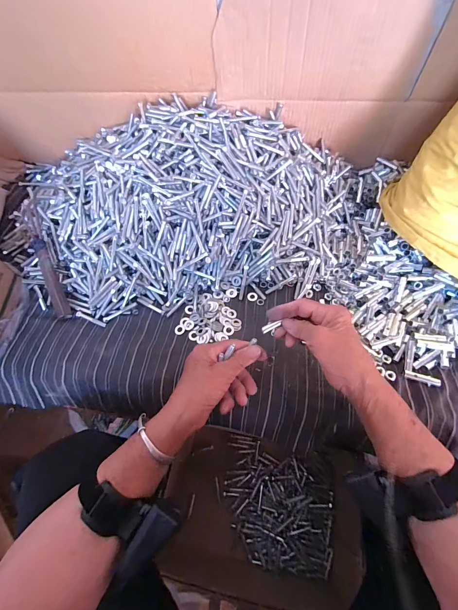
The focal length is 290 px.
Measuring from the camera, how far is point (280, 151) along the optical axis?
19.59 inches

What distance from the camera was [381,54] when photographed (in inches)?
16.27

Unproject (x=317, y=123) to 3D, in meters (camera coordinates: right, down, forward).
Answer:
(0.159, -0.326, 0.516)

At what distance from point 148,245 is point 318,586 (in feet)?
2.575

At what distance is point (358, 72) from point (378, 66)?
28 millimetres

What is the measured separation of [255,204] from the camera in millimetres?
482

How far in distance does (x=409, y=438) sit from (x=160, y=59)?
62.9 centimetres

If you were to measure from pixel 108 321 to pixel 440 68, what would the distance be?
0.632 m

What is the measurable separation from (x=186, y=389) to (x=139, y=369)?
0.133 m

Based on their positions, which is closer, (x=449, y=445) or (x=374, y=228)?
(x=449, y=445)

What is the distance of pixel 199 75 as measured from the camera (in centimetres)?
47.6

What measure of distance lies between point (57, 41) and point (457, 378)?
82.0cm

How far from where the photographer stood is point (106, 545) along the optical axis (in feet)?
0.882

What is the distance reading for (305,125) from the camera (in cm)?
52.1

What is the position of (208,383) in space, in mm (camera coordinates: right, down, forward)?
(-22, 87, 317)

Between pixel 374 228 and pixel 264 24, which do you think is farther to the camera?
pixel 374 228

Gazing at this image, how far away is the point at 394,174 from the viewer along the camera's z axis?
54.1 cm

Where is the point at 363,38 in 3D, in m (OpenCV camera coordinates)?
(0.188, -0.373, 0.402)

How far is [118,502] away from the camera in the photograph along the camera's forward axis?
274 mm

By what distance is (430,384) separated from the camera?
38.6 centimetres
